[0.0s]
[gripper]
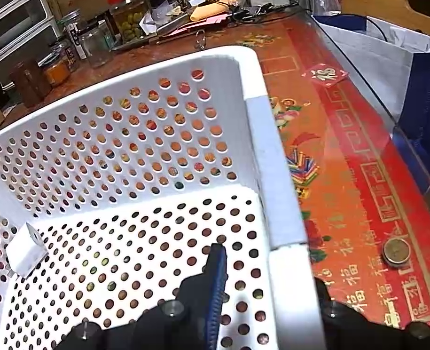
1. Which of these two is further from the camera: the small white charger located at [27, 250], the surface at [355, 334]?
the small white charger located at [27, 250]
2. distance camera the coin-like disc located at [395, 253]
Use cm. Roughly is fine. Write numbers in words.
eighteen centimetres
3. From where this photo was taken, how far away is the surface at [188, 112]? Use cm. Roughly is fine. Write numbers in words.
twenty centimetres
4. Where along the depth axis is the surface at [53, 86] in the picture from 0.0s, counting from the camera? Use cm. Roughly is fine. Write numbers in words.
sixty-seven centimetres
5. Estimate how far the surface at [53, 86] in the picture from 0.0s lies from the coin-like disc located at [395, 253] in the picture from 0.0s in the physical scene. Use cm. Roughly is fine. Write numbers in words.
eighty-one centimetres
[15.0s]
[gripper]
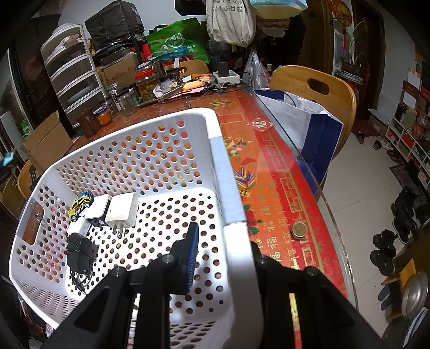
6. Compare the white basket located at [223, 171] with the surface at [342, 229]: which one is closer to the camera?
the white basket located at [223, 171]
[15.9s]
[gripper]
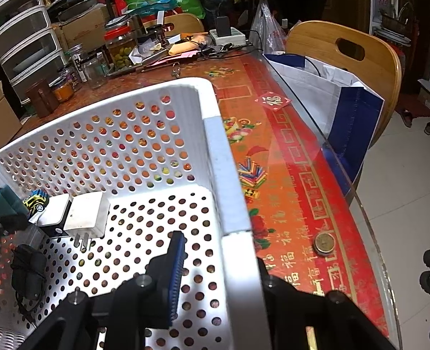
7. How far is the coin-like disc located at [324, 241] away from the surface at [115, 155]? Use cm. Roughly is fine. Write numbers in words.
twenty-two centimetres
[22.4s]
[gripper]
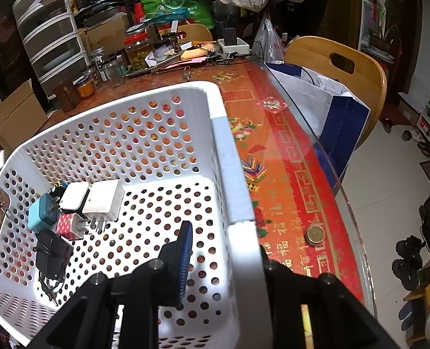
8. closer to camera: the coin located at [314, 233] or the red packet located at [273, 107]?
the coin
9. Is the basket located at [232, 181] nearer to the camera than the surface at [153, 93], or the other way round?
the basket located at [232, 181]
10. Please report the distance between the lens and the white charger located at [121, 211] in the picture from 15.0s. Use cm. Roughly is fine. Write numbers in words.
twenty-one centimetres
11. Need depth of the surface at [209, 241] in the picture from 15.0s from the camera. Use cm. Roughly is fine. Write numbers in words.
nineteen centimetres
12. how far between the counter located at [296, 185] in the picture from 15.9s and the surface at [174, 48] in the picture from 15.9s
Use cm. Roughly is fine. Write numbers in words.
fifty-six centimetres
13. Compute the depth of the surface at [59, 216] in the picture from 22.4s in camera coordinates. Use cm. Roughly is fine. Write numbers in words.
twenty-one centimetres
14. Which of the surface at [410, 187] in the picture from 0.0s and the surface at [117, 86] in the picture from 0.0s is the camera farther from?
the surface at [410, 187] in the picture from 0.0s
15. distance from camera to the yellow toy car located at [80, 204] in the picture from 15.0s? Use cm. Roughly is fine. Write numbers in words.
twenty-two centimetres
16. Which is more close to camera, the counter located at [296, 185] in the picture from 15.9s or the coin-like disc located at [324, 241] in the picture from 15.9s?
the coin-like disc
